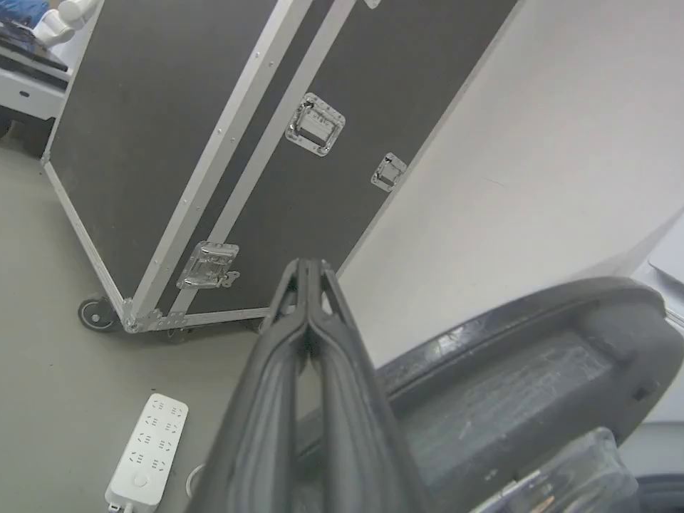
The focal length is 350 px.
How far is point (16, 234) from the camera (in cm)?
109.0
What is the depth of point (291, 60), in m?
0.66
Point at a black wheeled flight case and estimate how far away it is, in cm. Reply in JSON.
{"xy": [201, 142], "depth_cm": 70.3}
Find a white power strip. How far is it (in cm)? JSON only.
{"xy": [148, 452], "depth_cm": 68.9}
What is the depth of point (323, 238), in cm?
104.4
